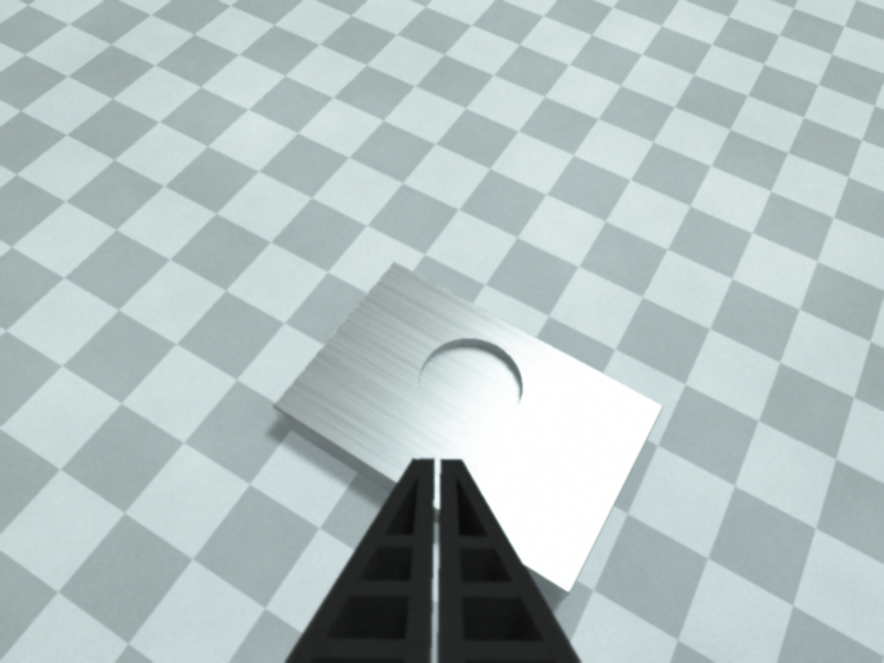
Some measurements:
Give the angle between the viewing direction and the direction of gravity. 31 degrees
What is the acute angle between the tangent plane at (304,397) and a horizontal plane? 0 degrees
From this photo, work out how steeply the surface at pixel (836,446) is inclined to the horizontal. 0 degrees
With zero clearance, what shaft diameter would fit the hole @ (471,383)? 1.0 inches
